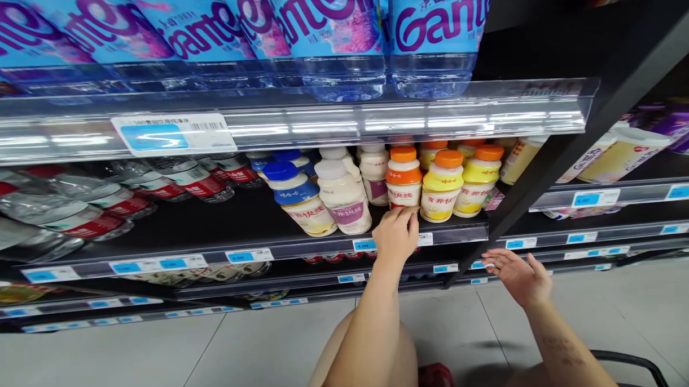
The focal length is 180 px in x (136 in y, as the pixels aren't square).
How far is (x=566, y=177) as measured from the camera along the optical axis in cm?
19.8

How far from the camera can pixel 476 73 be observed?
22.7 cm

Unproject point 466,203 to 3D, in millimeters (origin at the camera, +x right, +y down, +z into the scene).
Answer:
(227, 27, 295)

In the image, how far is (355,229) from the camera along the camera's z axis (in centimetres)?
35.2

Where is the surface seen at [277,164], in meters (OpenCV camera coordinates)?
(-0.086, -0.053, 0.281)

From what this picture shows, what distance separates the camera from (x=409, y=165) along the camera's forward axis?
26.6cm

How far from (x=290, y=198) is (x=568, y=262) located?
50.67 inches

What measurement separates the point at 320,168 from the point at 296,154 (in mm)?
96

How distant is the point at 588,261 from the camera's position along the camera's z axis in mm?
614

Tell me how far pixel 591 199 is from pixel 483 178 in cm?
18.8

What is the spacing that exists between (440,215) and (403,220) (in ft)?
0.265

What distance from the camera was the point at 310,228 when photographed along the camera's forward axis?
360 mm

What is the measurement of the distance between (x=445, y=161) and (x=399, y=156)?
0.069 meters

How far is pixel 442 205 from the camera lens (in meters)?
0.285

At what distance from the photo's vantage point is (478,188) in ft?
0.847

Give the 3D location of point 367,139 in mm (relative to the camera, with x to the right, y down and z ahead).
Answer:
(21, -66, 166)

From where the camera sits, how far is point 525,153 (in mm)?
189
